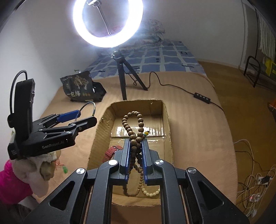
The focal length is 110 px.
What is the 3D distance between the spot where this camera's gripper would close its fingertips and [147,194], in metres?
0.147

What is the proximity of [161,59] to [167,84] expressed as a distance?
0.358 meters

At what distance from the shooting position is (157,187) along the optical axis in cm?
19.0

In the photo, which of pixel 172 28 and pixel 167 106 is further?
pixel 172 28

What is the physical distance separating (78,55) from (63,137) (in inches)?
39.66

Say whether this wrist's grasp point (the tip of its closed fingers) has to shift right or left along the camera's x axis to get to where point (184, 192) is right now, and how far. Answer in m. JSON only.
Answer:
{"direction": "right", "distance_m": 0.033}

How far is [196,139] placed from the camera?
25.3cm

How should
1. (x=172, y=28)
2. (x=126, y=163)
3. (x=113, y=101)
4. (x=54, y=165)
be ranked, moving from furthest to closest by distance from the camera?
(x=172, y=28), (x=113, y=101), (x=54, y=165), (x=126, y=163)

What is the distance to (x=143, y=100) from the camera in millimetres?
301

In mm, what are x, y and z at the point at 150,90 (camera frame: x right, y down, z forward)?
(59, -99, 431)

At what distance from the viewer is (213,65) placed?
1.159 meters

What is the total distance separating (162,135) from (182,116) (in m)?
0.096

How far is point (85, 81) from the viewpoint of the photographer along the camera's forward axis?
397mm

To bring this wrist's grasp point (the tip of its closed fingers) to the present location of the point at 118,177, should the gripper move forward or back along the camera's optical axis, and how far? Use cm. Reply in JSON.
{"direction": "back", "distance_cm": 6.4}

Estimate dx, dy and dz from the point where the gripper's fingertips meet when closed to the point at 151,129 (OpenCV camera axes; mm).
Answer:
(43, 5, 169)

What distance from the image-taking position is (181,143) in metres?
0.257

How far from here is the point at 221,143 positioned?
22.4 cm

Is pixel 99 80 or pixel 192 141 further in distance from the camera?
pixel 99 80

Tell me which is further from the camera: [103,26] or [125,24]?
[103,26]

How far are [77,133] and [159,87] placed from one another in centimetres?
37.6

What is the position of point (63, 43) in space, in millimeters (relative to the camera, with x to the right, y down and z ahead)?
(-605, -594, 583)

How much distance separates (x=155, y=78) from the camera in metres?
0.489

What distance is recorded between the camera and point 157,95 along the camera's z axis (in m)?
0.404

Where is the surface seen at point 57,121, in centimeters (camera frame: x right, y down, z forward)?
(-16.8, 1.5, 18.3)

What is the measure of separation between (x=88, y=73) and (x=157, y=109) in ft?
0.963

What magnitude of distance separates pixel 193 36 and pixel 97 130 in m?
1.615

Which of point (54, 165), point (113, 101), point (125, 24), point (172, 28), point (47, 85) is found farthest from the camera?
point (172, 28)
